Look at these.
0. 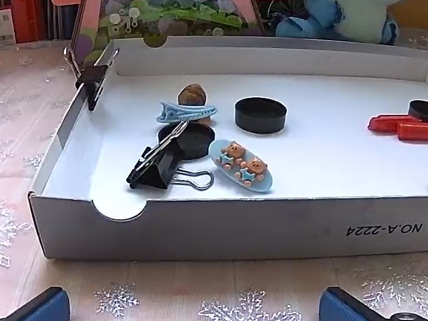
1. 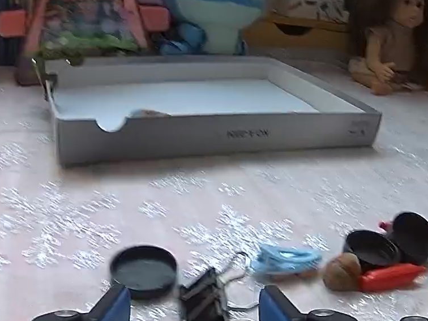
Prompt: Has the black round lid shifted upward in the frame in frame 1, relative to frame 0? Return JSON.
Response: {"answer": "no"}

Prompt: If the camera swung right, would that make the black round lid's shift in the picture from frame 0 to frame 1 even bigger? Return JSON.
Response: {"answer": "yes"}

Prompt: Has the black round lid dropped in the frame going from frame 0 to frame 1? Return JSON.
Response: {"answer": "yes"}

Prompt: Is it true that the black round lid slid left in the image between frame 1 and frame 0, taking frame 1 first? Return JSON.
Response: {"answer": "no"}

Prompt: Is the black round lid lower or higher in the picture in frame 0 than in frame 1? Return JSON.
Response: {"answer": "higher"}

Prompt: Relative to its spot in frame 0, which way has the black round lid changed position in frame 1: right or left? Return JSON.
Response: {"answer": "left"}

